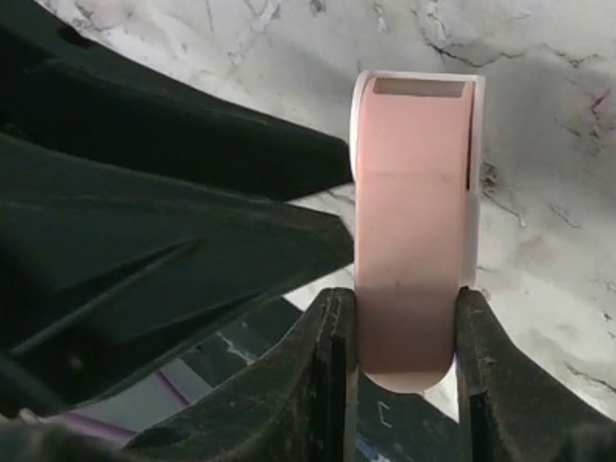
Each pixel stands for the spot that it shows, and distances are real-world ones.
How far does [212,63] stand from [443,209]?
181 mm

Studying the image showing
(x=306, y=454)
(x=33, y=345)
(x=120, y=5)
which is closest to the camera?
(x=306, y=454)

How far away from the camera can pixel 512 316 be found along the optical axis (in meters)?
0.21

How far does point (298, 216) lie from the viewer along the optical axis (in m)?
0.16

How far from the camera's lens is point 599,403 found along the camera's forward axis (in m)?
0.20

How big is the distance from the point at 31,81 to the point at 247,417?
0.13m

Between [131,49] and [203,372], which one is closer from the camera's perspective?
[131,49]

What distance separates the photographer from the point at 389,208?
0.14 metres

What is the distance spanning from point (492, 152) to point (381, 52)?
0.05m

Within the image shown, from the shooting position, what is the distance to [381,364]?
14.4 cm

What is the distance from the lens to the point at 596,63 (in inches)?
5.99

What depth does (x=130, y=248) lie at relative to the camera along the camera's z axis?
0.527 ft

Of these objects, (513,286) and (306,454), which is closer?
(306,454)

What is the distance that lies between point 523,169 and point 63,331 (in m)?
0.12

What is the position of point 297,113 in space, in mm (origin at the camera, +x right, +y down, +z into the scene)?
(-3, -44, 257)

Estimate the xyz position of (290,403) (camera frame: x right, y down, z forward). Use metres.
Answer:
(-0.002, 0.021, 0.084)

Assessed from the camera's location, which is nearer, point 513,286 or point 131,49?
point 513,286

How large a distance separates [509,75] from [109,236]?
10.6 centimetres

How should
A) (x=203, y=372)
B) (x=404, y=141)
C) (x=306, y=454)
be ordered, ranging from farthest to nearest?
(x=203, y=372)
(x=404, y=141)
(x=306, y=454)

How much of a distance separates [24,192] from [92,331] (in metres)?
0.05

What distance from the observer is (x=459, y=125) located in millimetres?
130

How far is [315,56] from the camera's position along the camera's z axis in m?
0.23

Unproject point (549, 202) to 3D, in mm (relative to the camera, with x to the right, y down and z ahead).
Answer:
(68, -8, 181)
